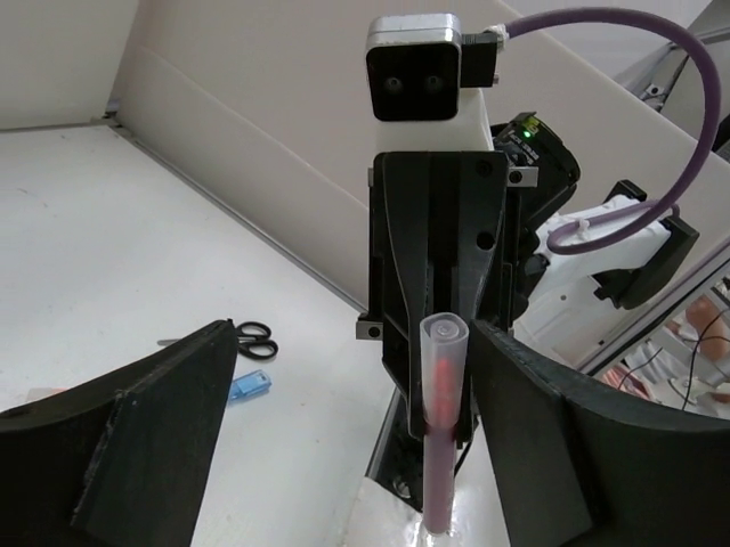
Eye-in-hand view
Input: What's the distance to pixel x=129, y=26 from the camera position (metres)? Answer in JSON.
Output: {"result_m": 0.745}
Input: Give me the depth of pixel x=91, y=260. Give it in metres. Answer in JSON.
Output: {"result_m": 0.558}
Input: How far off is pixel x=670, y=135 from whoever took this picture (metres)? Answer in JSON.
Output: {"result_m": 0.650}
Input: Distance of pixel x=75, y=41 from the lens (metres)? Answer in JSON.
Output: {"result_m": 0.671}
Input: Estimate the true distance between pixel x=610, y=43 and pixel x=75, y=41. Give it in metres. Answer in JSON.
Output: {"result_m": 1.782}
Input: What is the distance between the camera and pixel x=610, y=43 (metres)? Answer in JSON.
Output: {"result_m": 1.680}
Input: Could you estimate how far pixel x=404, y=124 is from the camera (metres)? Answer in JSON.
Output: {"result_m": 0.216}
